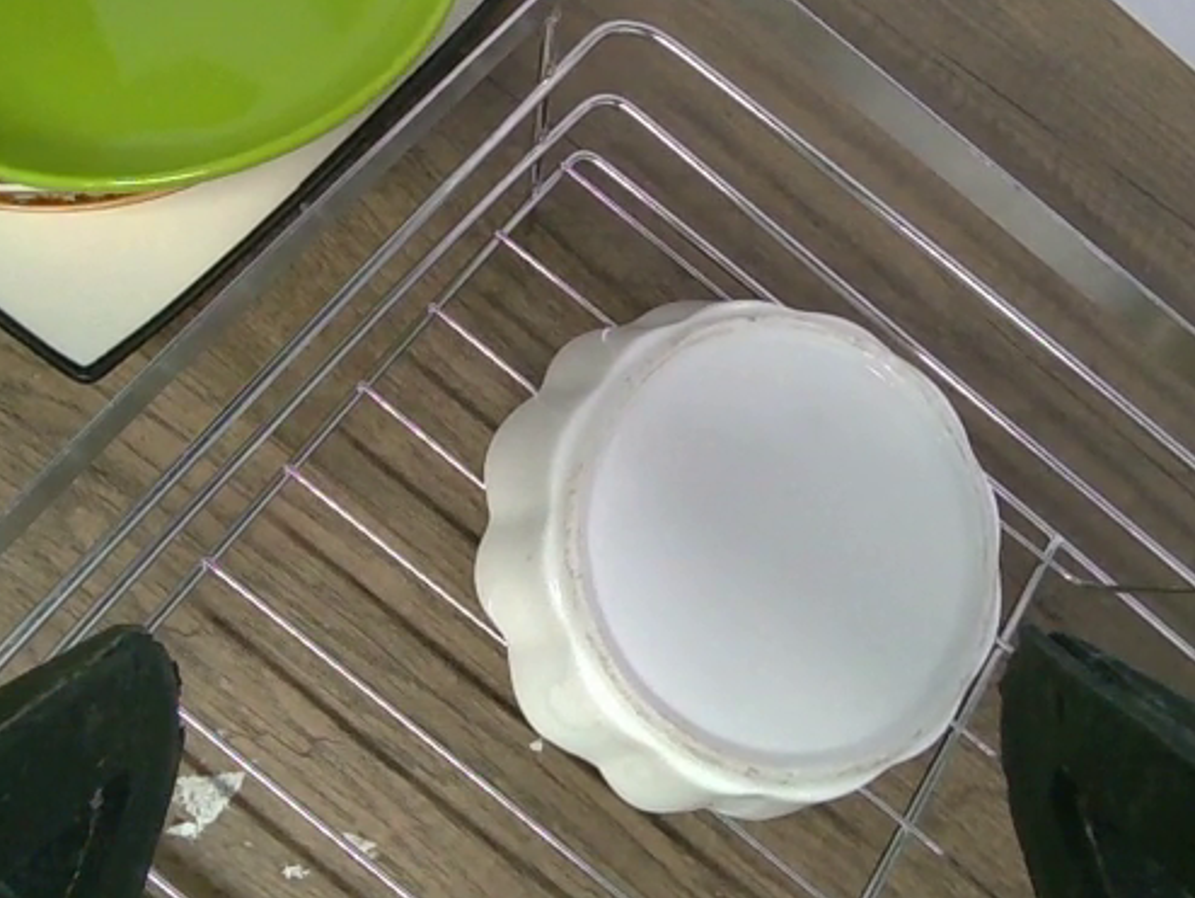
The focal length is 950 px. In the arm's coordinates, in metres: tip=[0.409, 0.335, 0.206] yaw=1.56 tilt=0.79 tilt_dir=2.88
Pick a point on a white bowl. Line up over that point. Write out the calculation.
White bowl: at (751, 553)
Where the gripper would land: (425, 670)
Gap right in the picture ≈ 0.067 m
Gap up in the picture ≈ 0.027 m
Picture right, in the arm's axes = (cos(yaw), sin(yaw)) = (cos(1.56), sin(1.56)) = (0.011, 1.000)
Picture up, in the arm's axes = (-sin(yaw), cos(yaw)) = (-1.000, 0.011)
Move = gap right * picture right + gap up * picture up = 0.067 * (0.011, 1.000) + 0.027 * (-1.000, 0.011) = (-0.026, 0.067) m
New position = tip + move = (0.409, 0.335) + (-0.026, 0.067) = (0.383, 0.402) m
Length of the move = sqrt((-0.026)^2 + 0.067^2) = 0.072 m
Already lined up (within 0.02 m)? 0.072 >= 0.02, so no
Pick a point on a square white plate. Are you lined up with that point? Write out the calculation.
Square white plate: at (170, 262)
Where the gripper would land: (425, 670)
Gap right in the picture ≈ -0.078 m
Gap up in the picture ≈ 0.105 m
Picture right, in the arm's axes = (cos(yaw), sin(yaw)) = (cos(1.56), sin(1.56)) = (0.011, 1.000)
Picture up, in the arm's axes = (-sin(yaw), cos(yaw)) = (-1.000, 0.011)
Move = gap right * picture right + gap up * picture up = -0.078 * (0.011, 1.000) + 0.105 * (-1.000, 0.011) = (-0.106, -0.077) m
New position = tip + move = (0.409, 0.335) + (-0.106, -0.077) = (0.303, 0.258) m
Length of the move = sqrt((-0.106)^2 + (-0.077)^2) = 0.131 m
Lined up (within 0.02 m)? 0.131 >= 0.02, so no
